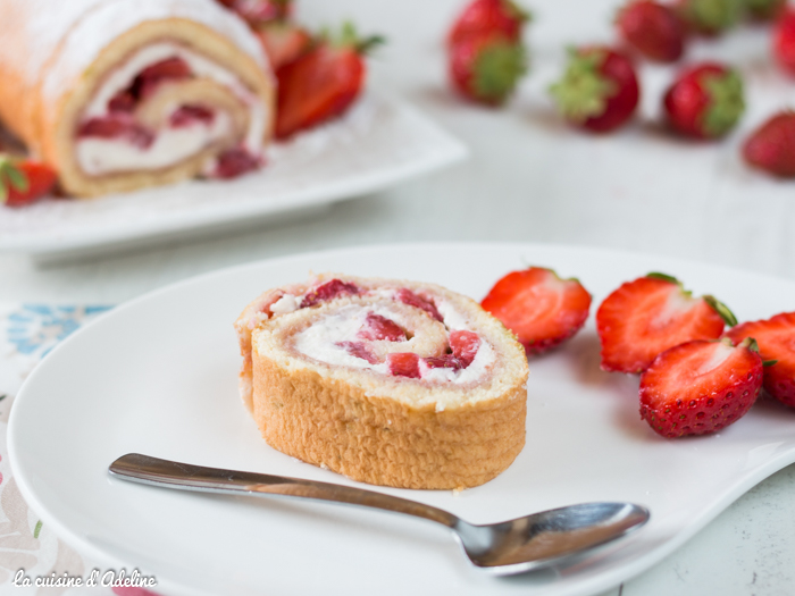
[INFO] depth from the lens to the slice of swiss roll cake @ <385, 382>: 0.338 meters
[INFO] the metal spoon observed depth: 0.314 meters
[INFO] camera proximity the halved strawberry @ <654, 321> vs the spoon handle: The spoon handle
